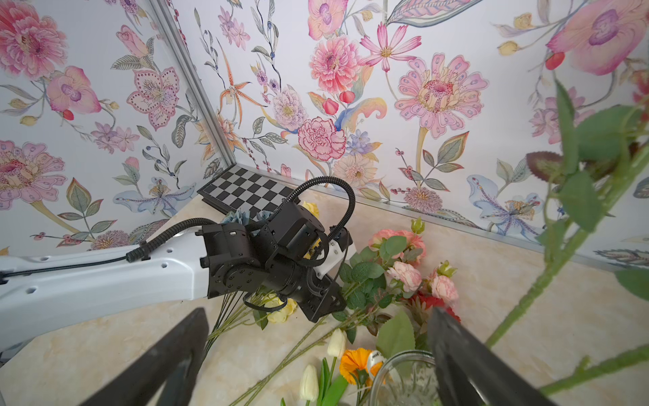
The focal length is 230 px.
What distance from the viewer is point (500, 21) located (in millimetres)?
334

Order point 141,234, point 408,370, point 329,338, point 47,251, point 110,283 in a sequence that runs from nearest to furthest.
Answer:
point 110,283, point 408,370, point 329,338, point 47,251, point 141,234

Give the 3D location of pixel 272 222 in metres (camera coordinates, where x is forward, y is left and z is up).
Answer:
(0.286, 0.056, -0.033)

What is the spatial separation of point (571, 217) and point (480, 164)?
0.398 metres

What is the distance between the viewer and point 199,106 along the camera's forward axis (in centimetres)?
78.8

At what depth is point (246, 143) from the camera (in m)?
0.819

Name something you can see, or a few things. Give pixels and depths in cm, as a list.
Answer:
- pink flowers [403, 274]: 40.4 cm

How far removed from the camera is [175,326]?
0.261 ft

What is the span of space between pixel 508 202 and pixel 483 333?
0.257 m

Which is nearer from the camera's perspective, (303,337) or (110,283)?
(110,283)

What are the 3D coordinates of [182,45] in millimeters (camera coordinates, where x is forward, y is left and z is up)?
(682, 404, 419)

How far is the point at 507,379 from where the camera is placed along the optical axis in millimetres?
61

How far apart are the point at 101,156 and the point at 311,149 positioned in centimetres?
55.9

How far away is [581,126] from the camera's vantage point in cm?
12.1

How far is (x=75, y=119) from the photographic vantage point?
1.787ft

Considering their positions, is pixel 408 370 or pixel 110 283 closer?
pixel 110 283

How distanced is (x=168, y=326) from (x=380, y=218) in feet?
1.806

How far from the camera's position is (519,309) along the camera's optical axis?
0.160m
